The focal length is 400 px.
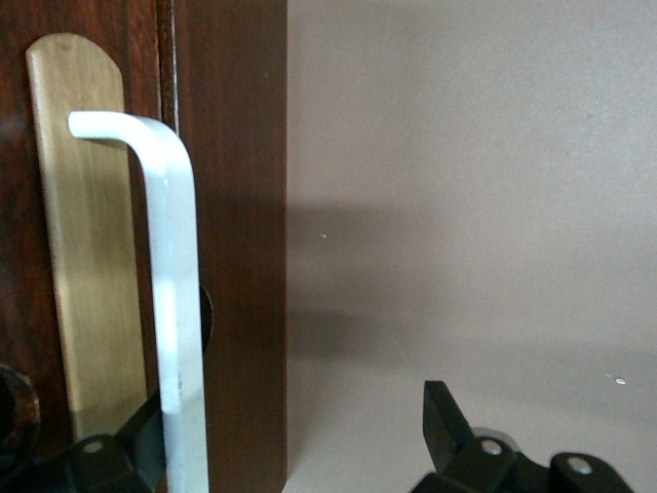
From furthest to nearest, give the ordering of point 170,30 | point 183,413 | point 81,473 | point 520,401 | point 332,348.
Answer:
point 332,348, point 520,401, point 170,30, point 183,413, point 81,473

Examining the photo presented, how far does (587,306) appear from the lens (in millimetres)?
220

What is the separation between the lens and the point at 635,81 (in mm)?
194

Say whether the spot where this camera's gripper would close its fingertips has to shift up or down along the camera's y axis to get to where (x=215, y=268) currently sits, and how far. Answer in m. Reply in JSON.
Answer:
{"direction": "up", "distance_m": 0.054}

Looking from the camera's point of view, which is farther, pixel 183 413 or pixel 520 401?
pixel 520 401

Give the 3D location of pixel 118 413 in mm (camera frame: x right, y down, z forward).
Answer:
(-74, 56, 137)

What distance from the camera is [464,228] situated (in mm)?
233

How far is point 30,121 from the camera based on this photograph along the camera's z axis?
0.10 m

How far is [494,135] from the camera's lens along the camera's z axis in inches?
8.62

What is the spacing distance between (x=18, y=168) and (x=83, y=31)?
4.6 cm

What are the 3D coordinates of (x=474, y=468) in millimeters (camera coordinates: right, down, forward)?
(34, 51, 93)

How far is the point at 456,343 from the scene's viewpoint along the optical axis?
247mm

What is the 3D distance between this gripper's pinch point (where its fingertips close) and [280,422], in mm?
141

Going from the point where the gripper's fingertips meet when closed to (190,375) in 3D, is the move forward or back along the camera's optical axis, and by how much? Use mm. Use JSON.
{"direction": "back", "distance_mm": 40}

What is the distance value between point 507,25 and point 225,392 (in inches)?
9.53

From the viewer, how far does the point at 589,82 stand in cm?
20.0

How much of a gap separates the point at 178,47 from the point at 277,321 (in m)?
0.17

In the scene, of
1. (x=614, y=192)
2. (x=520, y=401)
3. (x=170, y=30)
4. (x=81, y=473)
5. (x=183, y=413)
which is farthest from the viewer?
(x=520, y=401)

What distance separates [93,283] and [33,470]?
0.05 metres

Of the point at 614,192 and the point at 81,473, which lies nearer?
the point at 81,473

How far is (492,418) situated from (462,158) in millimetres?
162

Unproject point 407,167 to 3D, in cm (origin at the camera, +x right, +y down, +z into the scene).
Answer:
(4.5, -4.9, 23.7)

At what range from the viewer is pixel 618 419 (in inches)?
8.86

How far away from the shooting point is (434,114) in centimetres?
22.7

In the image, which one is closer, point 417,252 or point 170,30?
point 170,30

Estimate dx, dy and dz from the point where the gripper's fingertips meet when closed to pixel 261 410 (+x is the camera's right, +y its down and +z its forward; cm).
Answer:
(-3.4, 3.9, 8.7)

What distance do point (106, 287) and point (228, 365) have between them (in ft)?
0.31
